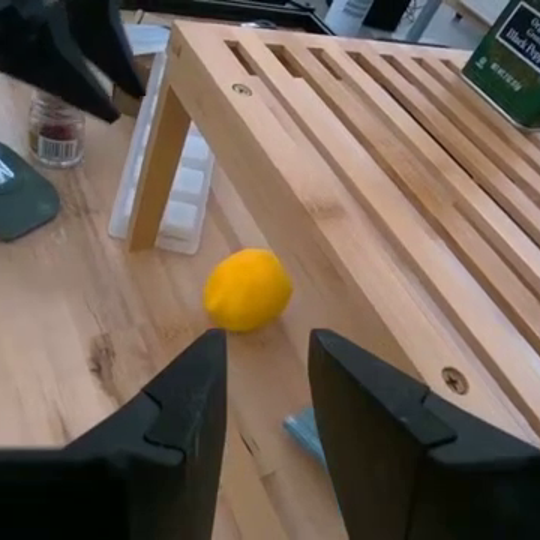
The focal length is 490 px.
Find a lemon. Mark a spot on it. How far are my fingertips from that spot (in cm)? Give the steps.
Where the fingertips would meet: at (274, 350), depth ≈ 10.9 cm
Lemon: at (248, 291), depth ≈ 31.0 cm
Forward = object depth − fingertip depth = 31.0 − 10.9 = 20.1 cm
Right of the fingertips ≈ 0.3 cm
Down from the fingertips ≈ -0.3 cm
Distance = √(forward² + right² + down²) = √(20.1² + 0.3² + (-0.3)²) = 20.1 cm
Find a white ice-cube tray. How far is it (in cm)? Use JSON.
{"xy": [180, 227], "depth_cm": 35.4}
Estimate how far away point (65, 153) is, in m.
0.378
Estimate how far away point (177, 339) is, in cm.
32.1
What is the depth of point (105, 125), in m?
0.437
